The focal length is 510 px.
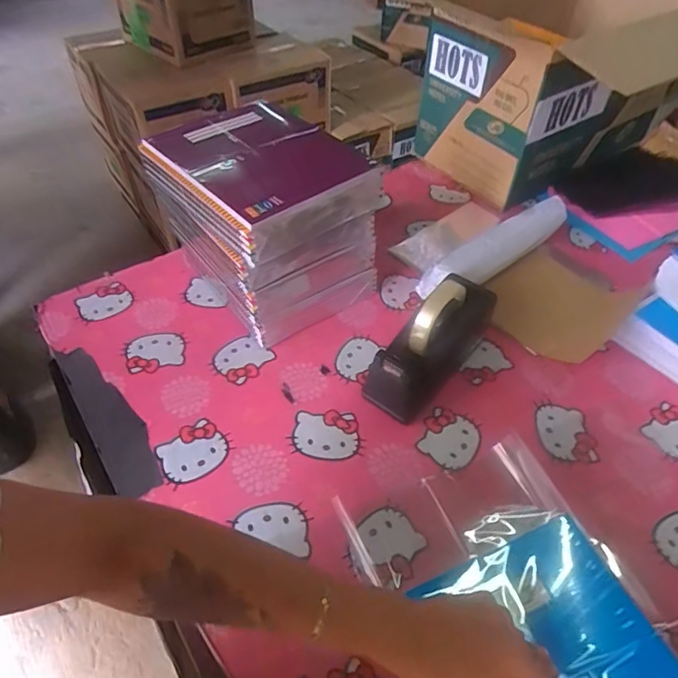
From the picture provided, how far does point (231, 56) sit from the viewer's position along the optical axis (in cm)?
215.0

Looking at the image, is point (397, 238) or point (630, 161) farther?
point (630, 161)

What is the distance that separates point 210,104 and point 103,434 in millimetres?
1631

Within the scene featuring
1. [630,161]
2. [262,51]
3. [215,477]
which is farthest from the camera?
[262,51]

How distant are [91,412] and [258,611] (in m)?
0.41

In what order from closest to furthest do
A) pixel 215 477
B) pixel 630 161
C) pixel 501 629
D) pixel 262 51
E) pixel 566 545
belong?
pixel 501 629 → pixel 566 545 → pixel 215 477 → pixel 630 161 → pixel 262 51

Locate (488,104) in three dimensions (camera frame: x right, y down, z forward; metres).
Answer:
(0.278, -0.434, 0.947)

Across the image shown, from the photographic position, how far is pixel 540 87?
2.748 ft

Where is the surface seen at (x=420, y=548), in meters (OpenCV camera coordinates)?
(0.089, 0.229, 0.559)

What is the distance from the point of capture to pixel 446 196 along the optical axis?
1066mm

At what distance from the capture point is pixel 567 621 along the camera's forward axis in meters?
0.46

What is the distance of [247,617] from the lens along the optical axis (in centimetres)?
36.7

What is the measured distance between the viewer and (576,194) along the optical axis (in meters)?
1.16

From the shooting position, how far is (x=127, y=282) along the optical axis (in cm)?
84.5

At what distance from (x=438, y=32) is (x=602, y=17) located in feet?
1.74

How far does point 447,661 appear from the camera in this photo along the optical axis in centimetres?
35.7

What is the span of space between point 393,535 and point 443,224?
0.64 m

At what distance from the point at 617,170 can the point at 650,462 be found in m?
0.76

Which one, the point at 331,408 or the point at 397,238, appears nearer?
the point at 331,408

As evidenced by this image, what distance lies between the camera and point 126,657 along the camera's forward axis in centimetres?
128.4

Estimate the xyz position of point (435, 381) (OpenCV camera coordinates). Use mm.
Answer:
(128, 57, 683)

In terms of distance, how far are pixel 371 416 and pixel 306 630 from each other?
1.065 ft

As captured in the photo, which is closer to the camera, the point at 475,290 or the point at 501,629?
the point at 501,629
